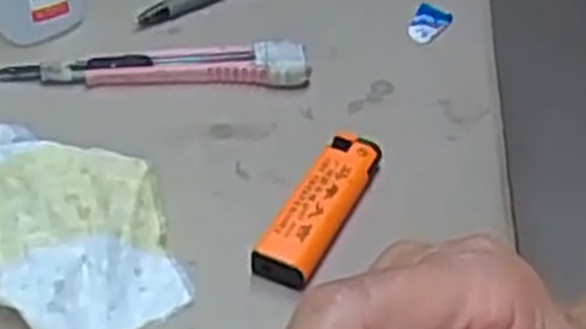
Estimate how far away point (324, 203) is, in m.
0.40
